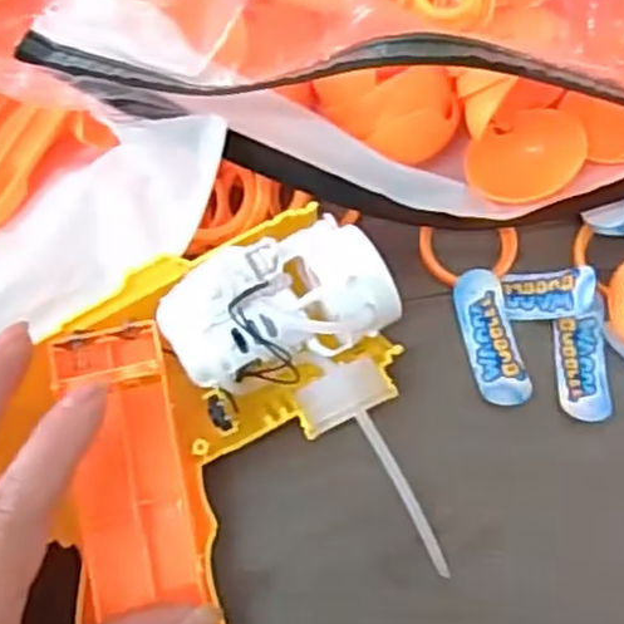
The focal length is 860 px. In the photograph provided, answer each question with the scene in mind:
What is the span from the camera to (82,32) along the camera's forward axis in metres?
0.267

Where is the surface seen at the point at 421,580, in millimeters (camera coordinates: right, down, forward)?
(36, 88, 281)

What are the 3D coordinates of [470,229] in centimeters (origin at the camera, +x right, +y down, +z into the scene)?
(5.7, -3.0, 30.8)

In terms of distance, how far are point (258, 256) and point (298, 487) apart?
0.255ft

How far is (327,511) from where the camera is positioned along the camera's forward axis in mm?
286

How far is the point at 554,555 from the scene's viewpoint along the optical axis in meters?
0.285

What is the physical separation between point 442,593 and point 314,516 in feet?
0.159

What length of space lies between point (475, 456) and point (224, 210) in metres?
0.122

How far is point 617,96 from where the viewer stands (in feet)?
0.833

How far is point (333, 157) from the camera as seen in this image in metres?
0.289

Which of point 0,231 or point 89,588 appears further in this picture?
point 0,231

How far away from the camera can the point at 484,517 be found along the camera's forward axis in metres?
0.287

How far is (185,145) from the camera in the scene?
0.280 m

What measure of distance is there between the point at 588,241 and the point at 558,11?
81 mm

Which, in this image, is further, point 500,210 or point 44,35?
point 500,210

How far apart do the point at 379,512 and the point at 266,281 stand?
0.086m

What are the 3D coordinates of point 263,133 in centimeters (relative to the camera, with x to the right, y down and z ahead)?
(-1.6, -5.8, 27.9)

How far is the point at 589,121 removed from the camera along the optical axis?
1.043 ft

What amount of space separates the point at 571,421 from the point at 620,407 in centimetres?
1.7

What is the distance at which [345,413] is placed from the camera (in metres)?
0.266
